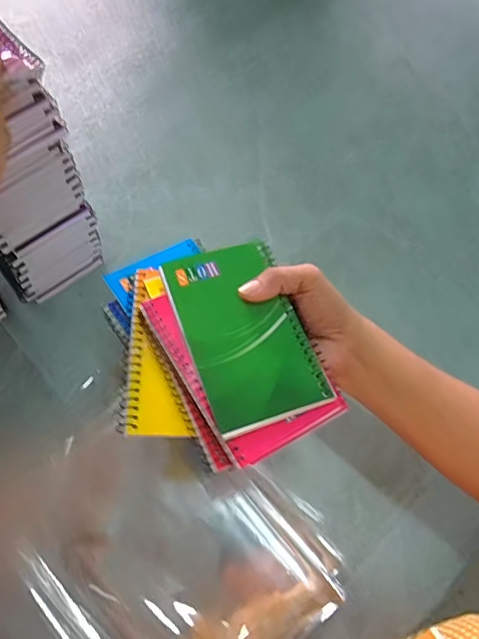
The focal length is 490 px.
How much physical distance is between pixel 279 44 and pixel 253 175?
0.244 m

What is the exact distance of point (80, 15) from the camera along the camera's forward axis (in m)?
0.714

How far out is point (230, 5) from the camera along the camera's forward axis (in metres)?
0.729

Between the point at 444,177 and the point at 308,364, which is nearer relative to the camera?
the point at 308,364

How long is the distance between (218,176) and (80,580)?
451 millimetres

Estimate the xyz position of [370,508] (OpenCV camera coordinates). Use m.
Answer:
(0.124, 0.178, 0.460)

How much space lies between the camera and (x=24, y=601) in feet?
1.369

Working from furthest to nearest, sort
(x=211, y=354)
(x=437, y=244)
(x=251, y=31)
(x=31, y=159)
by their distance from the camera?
(x=251, y=31) → (x=437, y=244) → (x=31, y=159) → (x=211, y=354)

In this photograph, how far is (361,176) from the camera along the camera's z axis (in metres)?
0.606

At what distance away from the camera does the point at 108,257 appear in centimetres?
54.9

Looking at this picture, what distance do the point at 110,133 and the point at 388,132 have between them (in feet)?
1.187

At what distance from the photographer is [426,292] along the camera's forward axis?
0.538 m

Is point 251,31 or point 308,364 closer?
point 308,364

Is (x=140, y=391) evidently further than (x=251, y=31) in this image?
No

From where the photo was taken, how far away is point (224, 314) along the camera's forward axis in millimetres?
339

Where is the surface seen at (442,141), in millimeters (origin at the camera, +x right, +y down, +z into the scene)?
(262, -229, 628)

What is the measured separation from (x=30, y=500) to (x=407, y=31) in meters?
0.777

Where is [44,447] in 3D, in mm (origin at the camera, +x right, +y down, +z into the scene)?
(-186, 122, 464)

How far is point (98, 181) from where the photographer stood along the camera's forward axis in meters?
0.590

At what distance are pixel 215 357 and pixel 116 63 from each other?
21.41 inches

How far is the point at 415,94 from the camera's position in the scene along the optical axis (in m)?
0.667

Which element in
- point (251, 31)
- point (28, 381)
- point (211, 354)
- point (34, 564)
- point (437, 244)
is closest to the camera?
point (211, 354)

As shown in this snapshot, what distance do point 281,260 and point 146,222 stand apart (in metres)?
0.166
